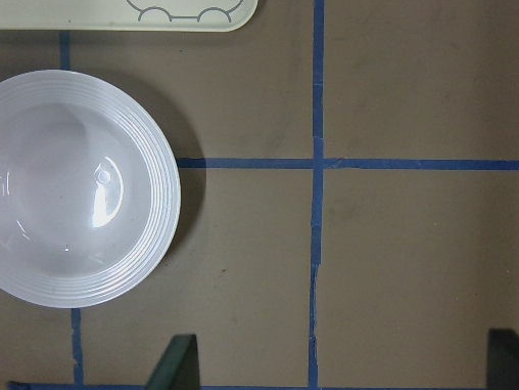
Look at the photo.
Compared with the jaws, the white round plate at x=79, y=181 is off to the left.
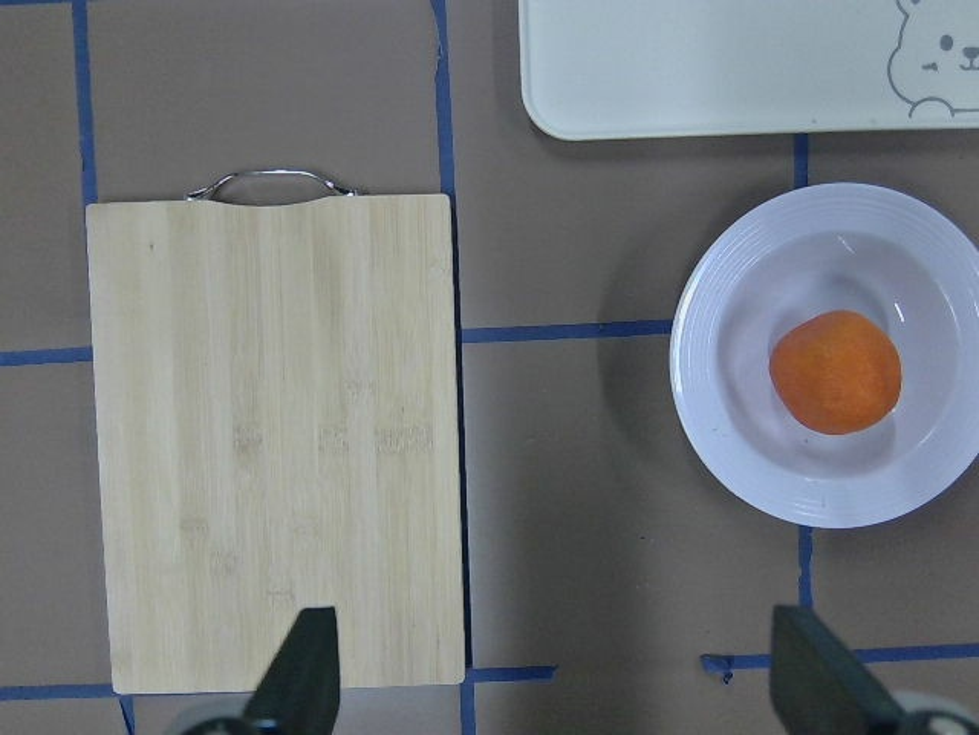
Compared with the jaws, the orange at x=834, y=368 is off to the right.
